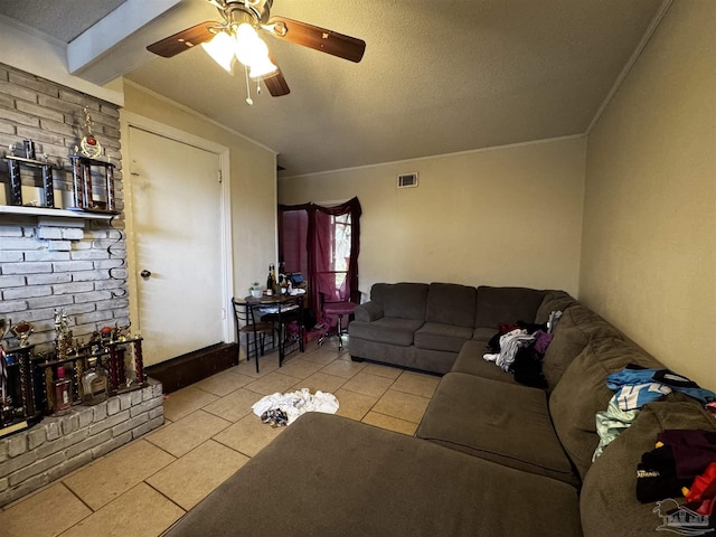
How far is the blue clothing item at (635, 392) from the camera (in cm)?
103.3
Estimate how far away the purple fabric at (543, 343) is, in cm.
215.2
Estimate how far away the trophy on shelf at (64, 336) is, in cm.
182.0
